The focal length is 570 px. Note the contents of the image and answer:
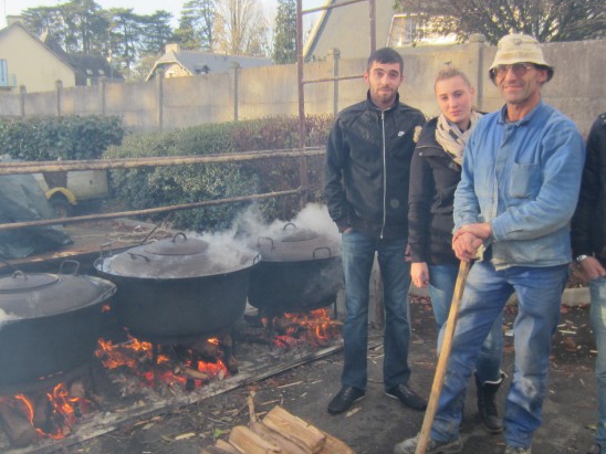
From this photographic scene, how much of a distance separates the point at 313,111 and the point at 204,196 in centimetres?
321

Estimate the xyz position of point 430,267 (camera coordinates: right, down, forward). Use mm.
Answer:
(760, 240, 3425)

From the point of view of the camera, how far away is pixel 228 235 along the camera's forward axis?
546 centimetres

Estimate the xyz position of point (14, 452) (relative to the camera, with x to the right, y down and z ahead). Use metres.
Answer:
(-1.63, 1.27, 3.38)

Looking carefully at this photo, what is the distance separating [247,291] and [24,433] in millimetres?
1735

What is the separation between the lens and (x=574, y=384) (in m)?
4.19

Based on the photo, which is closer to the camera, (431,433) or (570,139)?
(570,139)

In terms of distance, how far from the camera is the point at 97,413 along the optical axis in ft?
12.5

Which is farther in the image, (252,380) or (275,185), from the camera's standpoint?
(275,185)

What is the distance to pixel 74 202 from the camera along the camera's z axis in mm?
10577

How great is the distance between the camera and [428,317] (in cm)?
569

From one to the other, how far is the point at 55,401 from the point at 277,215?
4.65m

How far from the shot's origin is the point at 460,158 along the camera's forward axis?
3.21m

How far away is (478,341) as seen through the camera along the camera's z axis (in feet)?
10.2

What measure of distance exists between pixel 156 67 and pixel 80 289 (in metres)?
44.1

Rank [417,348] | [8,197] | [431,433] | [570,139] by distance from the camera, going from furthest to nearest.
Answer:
[8,197] > [417,348] > [431,433] > [570,139]

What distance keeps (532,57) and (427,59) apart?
6407mm

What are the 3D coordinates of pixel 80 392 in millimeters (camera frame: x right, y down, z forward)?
(-1446, 1071, 3841)

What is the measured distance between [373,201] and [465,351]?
1114 millimetres

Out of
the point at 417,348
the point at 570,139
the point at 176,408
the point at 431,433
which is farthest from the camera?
the point at 417,348

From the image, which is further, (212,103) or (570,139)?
(212,103)

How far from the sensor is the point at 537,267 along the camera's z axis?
2827 millimetres

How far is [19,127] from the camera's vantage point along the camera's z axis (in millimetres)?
13839
